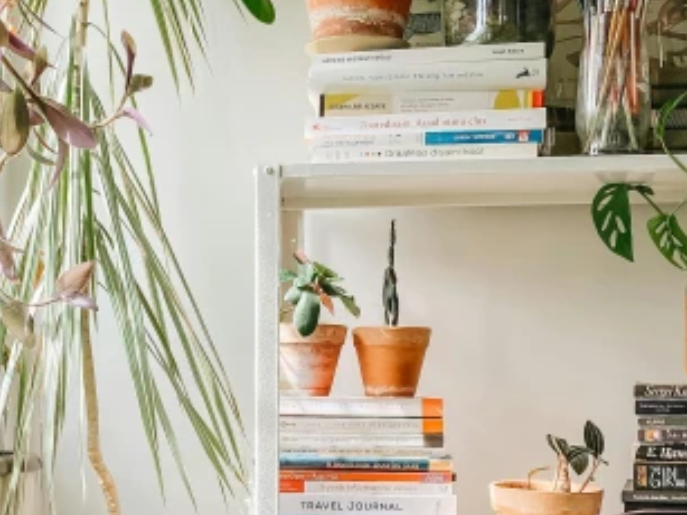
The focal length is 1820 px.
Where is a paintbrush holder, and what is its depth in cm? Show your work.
Location: (614, 86)
Opposite edges: (612, 155), (616, 7)
Span in the image = sqrt((616 - 612)^2 + (155 - 7)^2) = 148 px
Actual span: about 15.8 cm
Depth = focal length * actual span / span in the image = 1820 * 15.8 / 148 = 194.3 cm
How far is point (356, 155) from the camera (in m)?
1.978
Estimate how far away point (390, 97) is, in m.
1.980
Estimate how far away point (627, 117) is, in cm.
194.6
